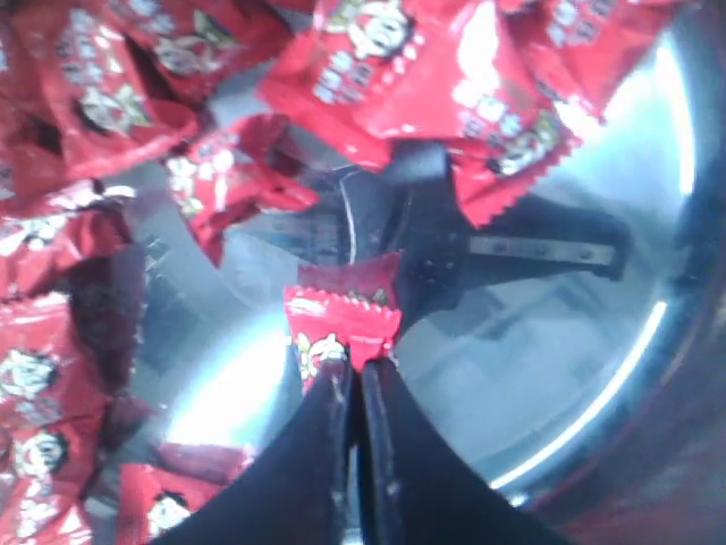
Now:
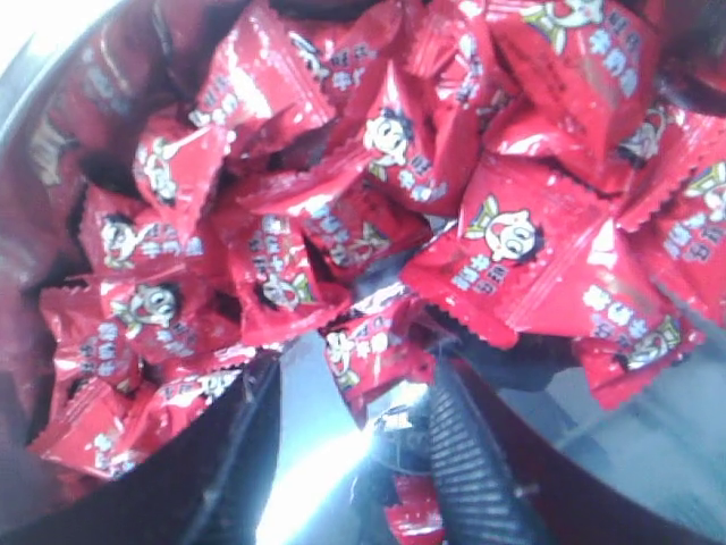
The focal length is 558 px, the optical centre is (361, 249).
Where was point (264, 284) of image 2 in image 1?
[82, 100]
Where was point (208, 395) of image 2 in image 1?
[32, 238]
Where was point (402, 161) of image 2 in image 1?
out of view
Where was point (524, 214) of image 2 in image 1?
[395, 2]
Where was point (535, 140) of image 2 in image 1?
out of view
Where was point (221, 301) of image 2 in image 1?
[42, 132]
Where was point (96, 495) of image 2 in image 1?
on the gripper
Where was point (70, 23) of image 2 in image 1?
out of view
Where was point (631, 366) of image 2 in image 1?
[503, 172]
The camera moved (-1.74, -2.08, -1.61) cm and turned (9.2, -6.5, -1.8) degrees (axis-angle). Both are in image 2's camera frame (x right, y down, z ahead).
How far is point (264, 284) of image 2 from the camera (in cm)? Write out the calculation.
In image 1: (82, 100)
Lens distortion: small
With the camera's turn undone = (82, 100) rotated by (-9.2, 6.5, 1.8) degrees = (167, 191)
Disparity in x = 167 - 264 = -97 px
Pixels from centre = 167 - 361 = -194 px
Depth = (focal length × move right - pixels from centre × move ahead) / disparity = (558 × (-1.74) - (-194) × (-1.61)) / (-97) = (-970.92 - 312.34) / (-97) = -1283.26 / (-97) = 13.2 cm
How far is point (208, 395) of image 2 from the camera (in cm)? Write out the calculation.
In image 1: (32, 238)
Lens distortion: small
With the camera's turn undone = (32, 238) rotated by (-9.2, 6.5, 1.8) degrees = (109, 317)
Disparity in x = 109 - 208 = -99 px
Pixels from centre = 109 - 361 = -252 px
Depth = (focal length × move right - pixels from centre × move ahead) / disparity = (558 × (-1.74) - (-252) × (-1.61)) / (-99) = (-970.92 - 405.72) / (-99) = -1376.64 / (-99) = 13.9 cm
